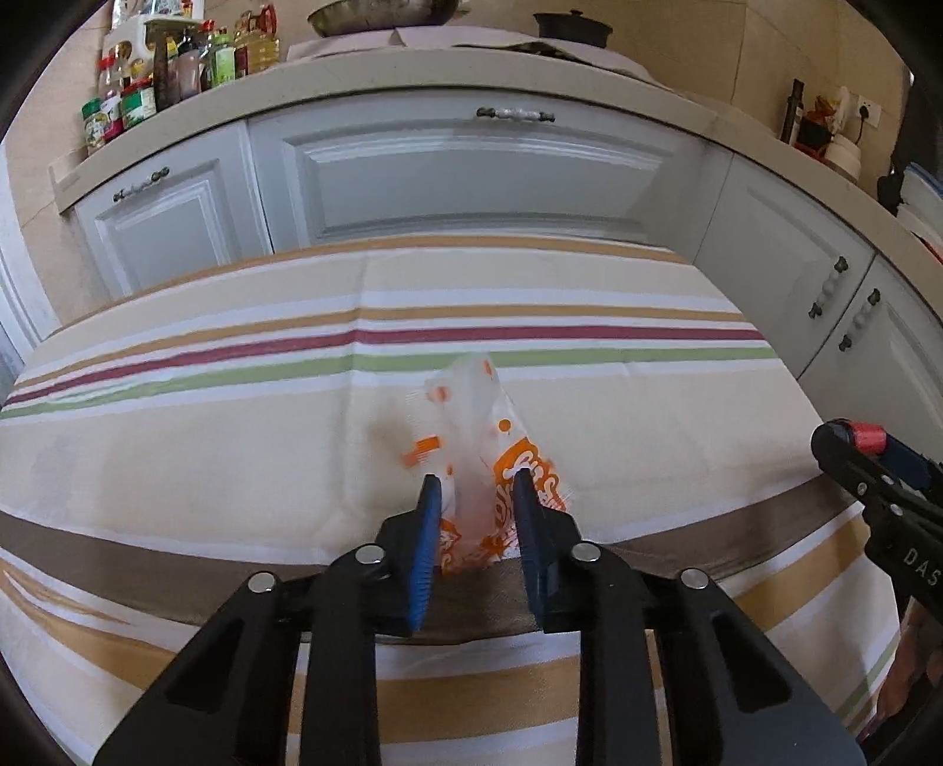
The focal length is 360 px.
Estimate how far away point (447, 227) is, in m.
0.556
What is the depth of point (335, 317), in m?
0.195
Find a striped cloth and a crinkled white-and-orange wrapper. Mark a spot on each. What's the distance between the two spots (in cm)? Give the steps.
Striped cloth: at (217, 426), depth ≈ 14.1 cm
Crinkled white-and-orange wrapper: at (472, 440), depth ≈ 11.8 cm
Difference in the image plane ≈ 12.3 cm
Depth difference = 14.1 − 11.8 = 2.3 cm
Total distance = √(difference in the image plane² + depth difference²) = √(12.3² + 2.3²) = 12.5 cm
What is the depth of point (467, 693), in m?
0.085
